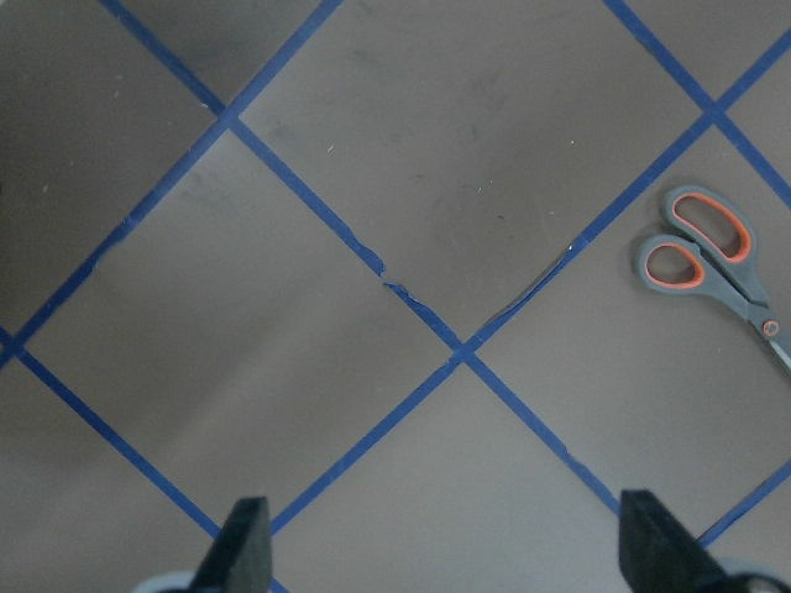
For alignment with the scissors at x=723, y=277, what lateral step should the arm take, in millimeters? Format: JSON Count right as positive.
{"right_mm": 211}

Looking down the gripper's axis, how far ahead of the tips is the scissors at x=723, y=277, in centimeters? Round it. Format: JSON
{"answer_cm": 25}

